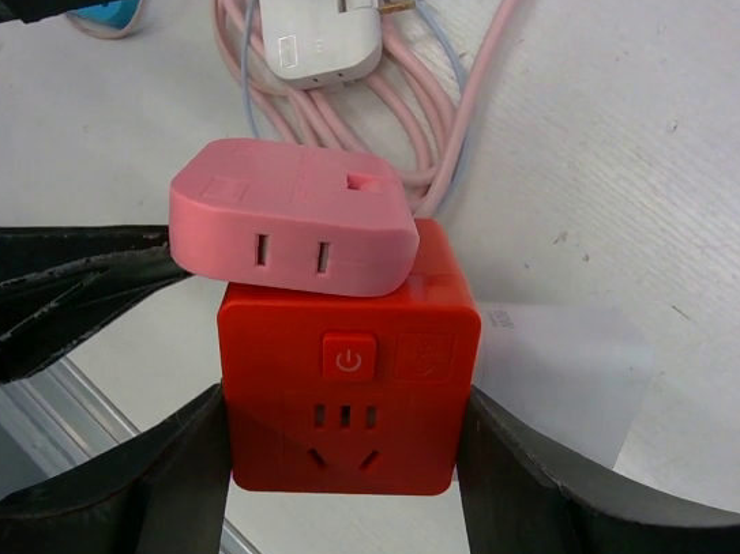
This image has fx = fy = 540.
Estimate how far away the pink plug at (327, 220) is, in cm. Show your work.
True size ≈ 5.1 cm
Edges: (170, 201), (416, 232)
Size in pixels = √((416 - 170)² + (232 - 201)²) = 248 px
Distance = focal length × true size / size in pixels = 540 × 5.1 / 248 = 11.1 cm
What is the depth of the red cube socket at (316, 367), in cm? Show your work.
True size ≈ 5.8 cm
Edges: (224, 376), (475, 352)
Size in pixels = √((475 - 224)² + (376 - 352)²) = 252 px
Distance = focal length × true size / size in pixels = 540 × 5.8 / 252 = 12.4 cm
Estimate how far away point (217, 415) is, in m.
0.12
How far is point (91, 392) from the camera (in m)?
0.38
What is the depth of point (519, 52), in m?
0.25
